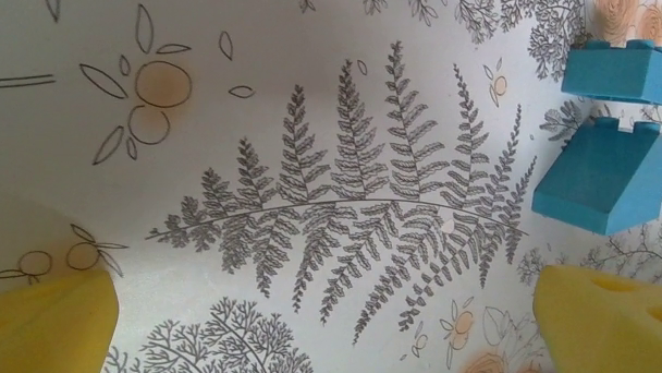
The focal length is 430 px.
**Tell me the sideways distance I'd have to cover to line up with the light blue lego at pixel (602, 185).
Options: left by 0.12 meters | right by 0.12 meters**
right by 0.12 meters

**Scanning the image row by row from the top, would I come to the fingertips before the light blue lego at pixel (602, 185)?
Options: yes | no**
no

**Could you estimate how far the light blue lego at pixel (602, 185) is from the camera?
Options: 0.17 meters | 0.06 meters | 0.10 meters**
0.17 meters

